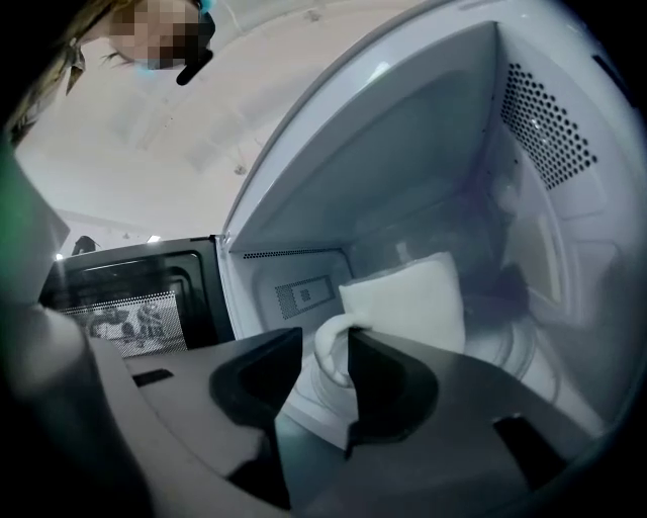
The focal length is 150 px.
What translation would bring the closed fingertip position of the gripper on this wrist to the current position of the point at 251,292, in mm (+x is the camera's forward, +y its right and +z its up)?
(85, -91, 3)

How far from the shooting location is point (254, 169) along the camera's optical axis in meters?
0.108

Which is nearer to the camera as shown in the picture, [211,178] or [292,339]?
[292,339]

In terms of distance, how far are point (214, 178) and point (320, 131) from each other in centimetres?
374.8

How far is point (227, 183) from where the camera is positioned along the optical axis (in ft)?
9.508

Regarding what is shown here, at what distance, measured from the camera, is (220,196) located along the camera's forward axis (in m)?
2.809

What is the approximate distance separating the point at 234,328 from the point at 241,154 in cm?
333.1

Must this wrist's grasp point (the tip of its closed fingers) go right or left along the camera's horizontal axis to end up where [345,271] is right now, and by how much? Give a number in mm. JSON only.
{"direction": "right", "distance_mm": 56}

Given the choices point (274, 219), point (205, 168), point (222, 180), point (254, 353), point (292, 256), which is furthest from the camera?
point (222, 180)

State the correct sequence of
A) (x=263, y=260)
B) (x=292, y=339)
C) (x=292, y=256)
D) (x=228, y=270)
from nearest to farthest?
(x=292, y=339)
(x=228, y=270)
(x=263, y=260)
(x=292, y=256)

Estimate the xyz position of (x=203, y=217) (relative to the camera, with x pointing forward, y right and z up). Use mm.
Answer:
(2458, -2334, 750)

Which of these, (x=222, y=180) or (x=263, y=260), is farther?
(x=222, y=180)

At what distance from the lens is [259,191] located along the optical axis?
0.352ft

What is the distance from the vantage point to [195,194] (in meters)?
2.282

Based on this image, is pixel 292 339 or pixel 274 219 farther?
pixel 274 219

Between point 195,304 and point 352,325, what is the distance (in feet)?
0.605

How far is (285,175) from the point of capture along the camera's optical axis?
0.295 ft

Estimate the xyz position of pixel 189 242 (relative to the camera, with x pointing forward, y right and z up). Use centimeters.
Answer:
(15.8, -17.3, 1.7)

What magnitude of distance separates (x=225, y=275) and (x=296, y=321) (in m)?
0.133

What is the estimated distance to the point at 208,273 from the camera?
0.538 ft

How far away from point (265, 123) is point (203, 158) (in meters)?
1.302

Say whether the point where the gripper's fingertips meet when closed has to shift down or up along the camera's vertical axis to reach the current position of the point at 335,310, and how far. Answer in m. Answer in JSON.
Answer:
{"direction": "down", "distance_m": 0.061}

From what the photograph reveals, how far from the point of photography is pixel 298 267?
27.7 centimetres

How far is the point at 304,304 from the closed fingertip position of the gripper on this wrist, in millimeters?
168

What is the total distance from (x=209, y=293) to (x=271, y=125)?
308.3 centimetres

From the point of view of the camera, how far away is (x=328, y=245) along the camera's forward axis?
315 mm

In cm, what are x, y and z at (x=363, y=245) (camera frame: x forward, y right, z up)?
(33.7, 8.8, 2.3)
